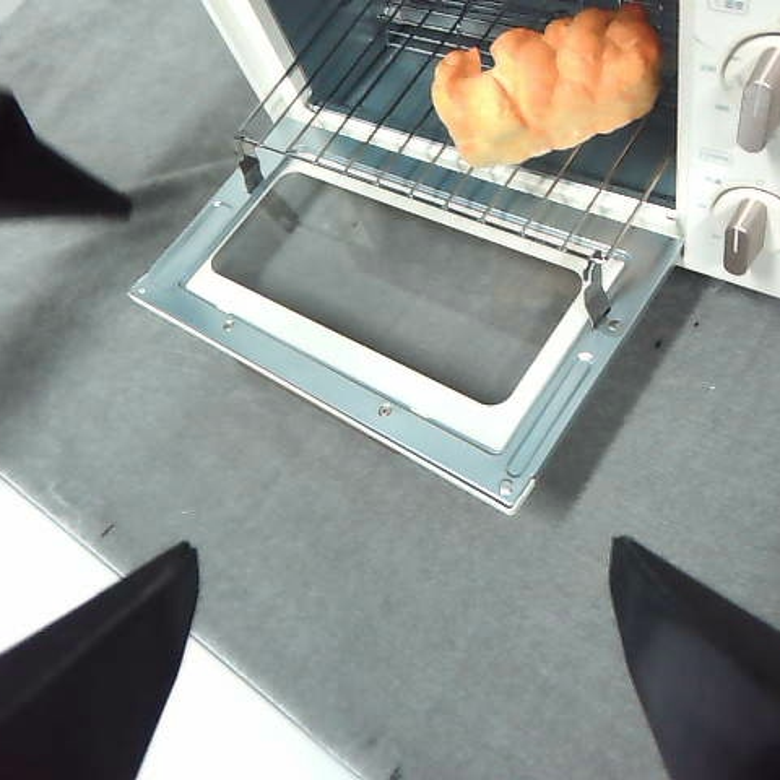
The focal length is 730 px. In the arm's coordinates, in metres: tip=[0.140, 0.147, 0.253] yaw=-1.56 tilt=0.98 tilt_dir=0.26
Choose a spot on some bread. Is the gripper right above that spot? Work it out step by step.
Bread: pixel (551, 83)
Going straight down, the gripper lands at: (590, 741)
Gap right in the image ~ 0.031 m (measured in the arm's xy plane; from this camera angle, the point appears left of the landing spot)
Gap up in the image ~ 0.258 m
Image right, in the arm's axes = (cos(yaw), sin(yaw)) = (cos(-1.56), sin(-1.56)) = (0.011, -1.000)
Image up, in the arm's axes = (-sin(yaw), cos(yaw)) = (1.000, 0.011)
Move = gap right * image right + gap up * image up = 0.031 * (0.011, -1.000) + 0.258 * (1.000, 0.011) = (0.258, -0.028) m
Goal = tip + move = (0.140, 0.147) + (0.258, -0.028) = (0.398, 0.119) m
Length of the move = sqrt(0.258**2 + (-0.028)**2) = 0.260 m
Lined up (within 0.02 m)? 0.260 >= 0.02, so no
